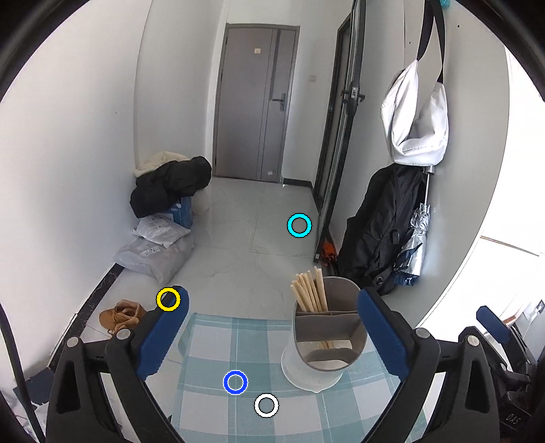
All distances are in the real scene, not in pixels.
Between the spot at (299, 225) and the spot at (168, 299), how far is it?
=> 159.7 cm
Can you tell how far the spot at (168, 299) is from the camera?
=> 8.9 cm
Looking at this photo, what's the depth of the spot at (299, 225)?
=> 166.2 cm
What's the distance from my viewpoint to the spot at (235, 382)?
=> 28.4 cm
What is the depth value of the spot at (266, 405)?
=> 25.3 cm
